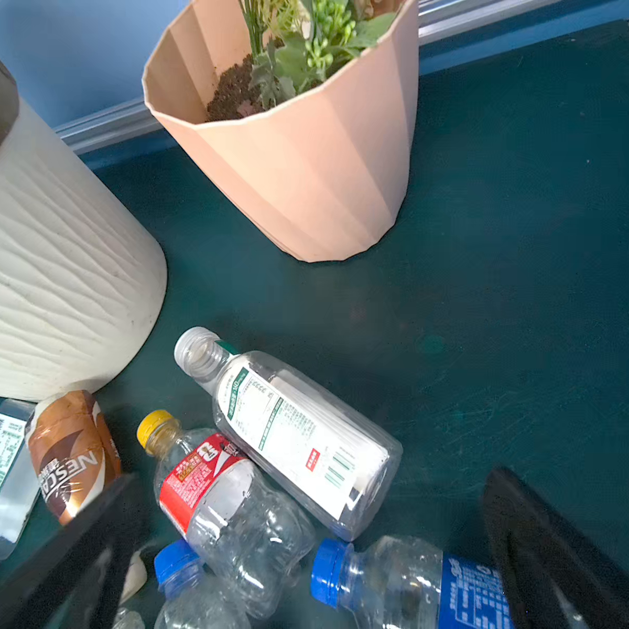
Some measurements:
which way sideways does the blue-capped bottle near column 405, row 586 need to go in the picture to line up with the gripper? left
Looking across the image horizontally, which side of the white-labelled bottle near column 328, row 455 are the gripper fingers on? left
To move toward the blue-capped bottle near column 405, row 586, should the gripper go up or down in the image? down
